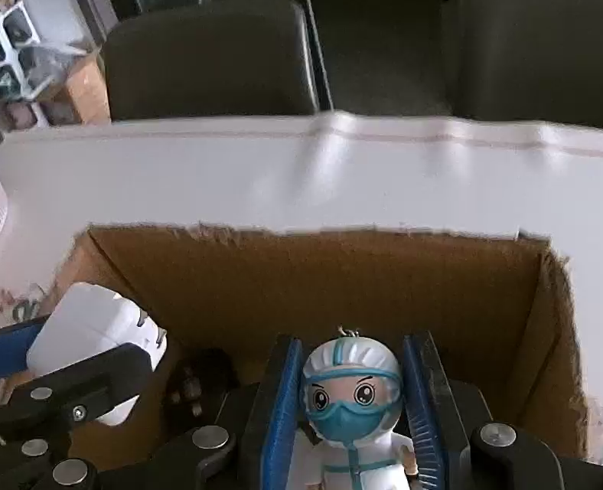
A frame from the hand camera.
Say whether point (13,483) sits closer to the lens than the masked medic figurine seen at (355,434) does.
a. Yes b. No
a

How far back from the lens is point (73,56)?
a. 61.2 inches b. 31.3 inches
a

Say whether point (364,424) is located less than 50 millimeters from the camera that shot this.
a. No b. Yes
a

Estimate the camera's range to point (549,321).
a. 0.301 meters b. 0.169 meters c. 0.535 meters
b

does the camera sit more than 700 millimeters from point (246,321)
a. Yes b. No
b

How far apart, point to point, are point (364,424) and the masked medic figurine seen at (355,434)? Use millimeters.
3 millimeters

